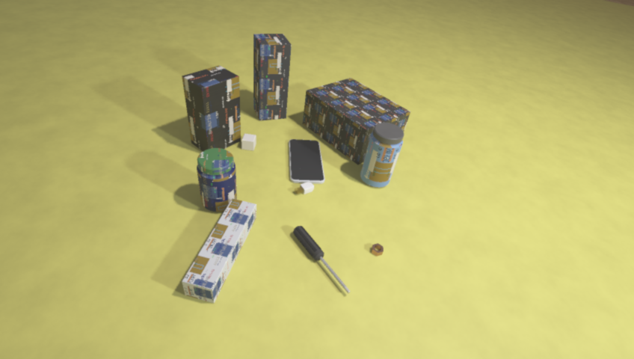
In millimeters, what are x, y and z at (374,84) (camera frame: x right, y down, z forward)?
(190, -315, 1146)

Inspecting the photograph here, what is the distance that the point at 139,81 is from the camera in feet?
3.193

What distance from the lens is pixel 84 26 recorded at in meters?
1.222

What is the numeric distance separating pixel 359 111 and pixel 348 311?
456 millimetres

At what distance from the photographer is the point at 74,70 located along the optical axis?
38.45 inches

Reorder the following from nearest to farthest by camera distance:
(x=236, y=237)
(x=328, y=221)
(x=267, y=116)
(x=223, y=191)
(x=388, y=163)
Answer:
(x=236, y=237)
(x=223, y=191)
(x=328, y=221)
(x=388, y=163)
(x=267, y=116)

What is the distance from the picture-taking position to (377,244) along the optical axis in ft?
2.021

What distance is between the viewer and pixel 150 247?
1.859 feet

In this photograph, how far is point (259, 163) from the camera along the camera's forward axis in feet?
2.509

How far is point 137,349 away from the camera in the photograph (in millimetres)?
448

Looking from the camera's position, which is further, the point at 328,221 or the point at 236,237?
the point at 328,221

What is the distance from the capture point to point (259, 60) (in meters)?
0.800

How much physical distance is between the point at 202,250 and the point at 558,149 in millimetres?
979

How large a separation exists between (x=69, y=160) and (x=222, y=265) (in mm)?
439

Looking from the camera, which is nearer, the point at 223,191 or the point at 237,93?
the point at 223,191

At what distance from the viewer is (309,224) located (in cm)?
64.8

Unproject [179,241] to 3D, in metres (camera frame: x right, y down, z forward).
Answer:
(-0.232, 0.106, 0.582)

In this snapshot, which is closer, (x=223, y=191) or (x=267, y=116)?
(x=223, y=191)

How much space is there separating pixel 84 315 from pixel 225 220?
0.230 metres

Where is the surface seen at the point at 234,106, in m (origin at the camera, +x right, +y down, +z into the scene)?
(-0.179, -0.158, 0.745)

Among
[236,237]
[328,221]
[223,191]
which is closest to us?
[236,237]

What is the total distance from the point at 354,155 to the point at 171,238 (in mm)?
427

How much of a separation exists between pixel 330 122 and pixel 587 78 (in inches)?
51.03
